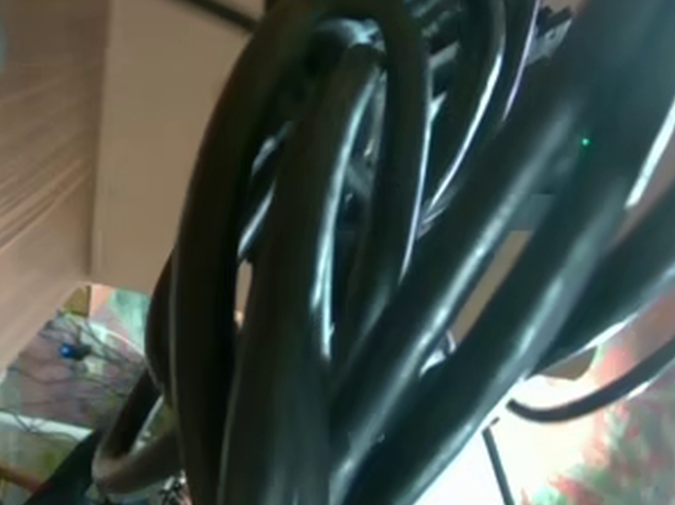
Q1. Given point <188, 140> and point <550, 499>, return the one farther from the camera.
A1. point <550, 499>

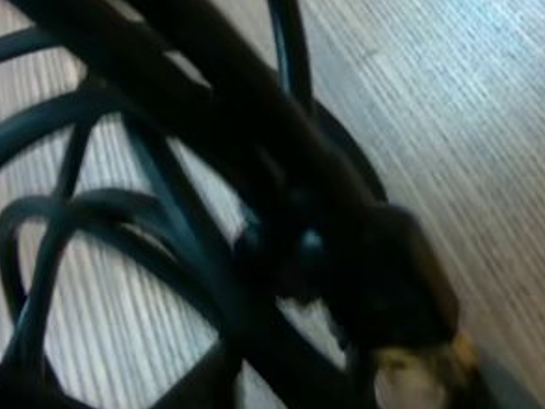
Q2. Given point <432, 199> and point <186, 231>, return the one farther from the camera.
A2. point <432, 199>

